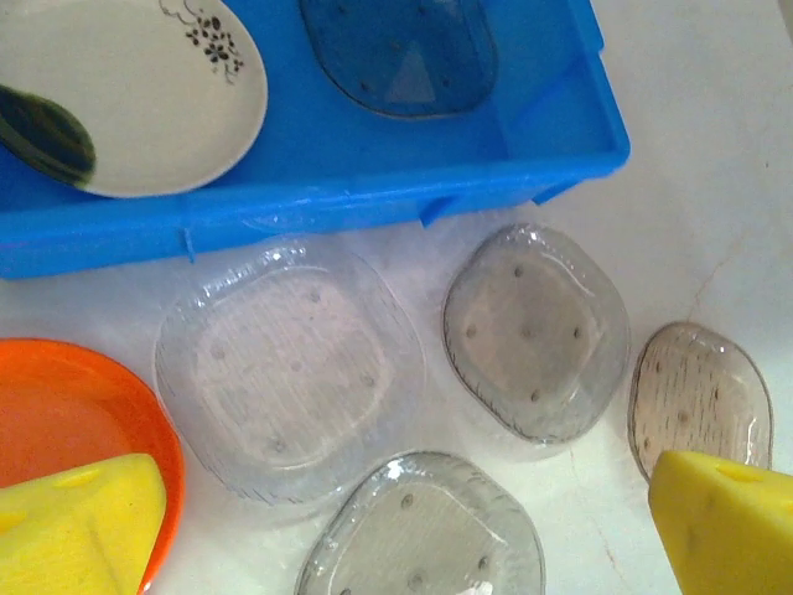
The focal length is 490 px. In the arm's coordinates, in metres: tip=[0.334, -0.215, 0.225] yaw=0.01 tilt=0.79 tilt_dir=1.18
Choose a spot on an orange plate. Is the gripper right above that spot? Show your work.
Orange plate: pixel (76, 409)
Where the gripper would land: (275, 445)
Error right in the image: about -0.102 m
Error up in the image: about 0.019 m
Image right, in the arm's axes = (cos(yaw), sin(yaw)) = (cos(0.01), sin(0.01)) = (1.000, 0.010)
Image up, in the arm's axes = (-sin(yaw), cos(yaw)) = (-0.010, 1.000)
Move = error right * image right + error up * image up = -0.102 * (1.000, 0.010) + 0.019 * (-0.010, 1.000) = (-0.102, 0.018) m
Goal = tip + move = (0.334, -0.215) + (-0.102, 0.018) = (0.232, -0.197) m
Length of the move = sqrt((-0.102)^2 + 0.018^2) = 0.104 m
Lined up (within 0.02 m)? 0.104 >= 0.02, so no
